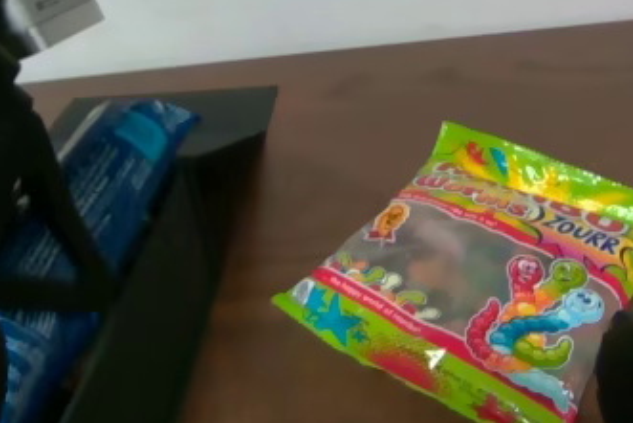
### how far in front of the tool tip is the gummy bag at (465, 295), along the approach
Roughly 15.9 cm ahead of the tips.

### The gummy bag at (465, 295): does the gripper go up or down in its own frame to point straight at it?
Go down.

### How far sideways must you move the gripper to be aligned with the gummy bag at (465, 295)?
Around 7.9 cm right.

